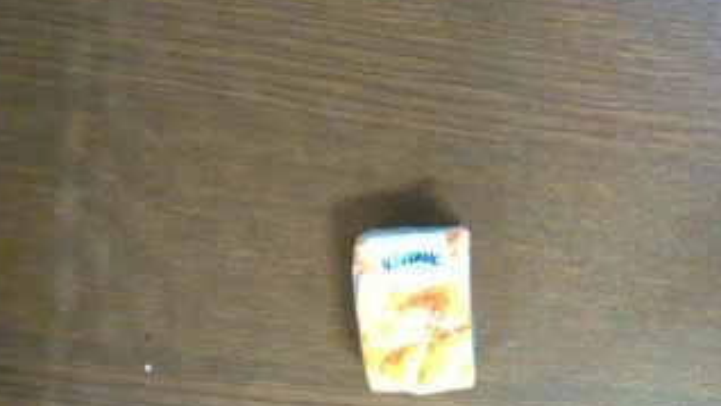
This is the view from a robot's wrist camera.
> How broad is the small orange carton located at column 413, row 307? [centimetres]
5.4 centimetres
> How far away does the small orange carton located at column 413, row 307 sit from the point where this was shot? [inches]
13.7 inches
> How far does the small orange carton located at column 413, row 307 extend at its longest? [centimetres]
7.9 centimetres
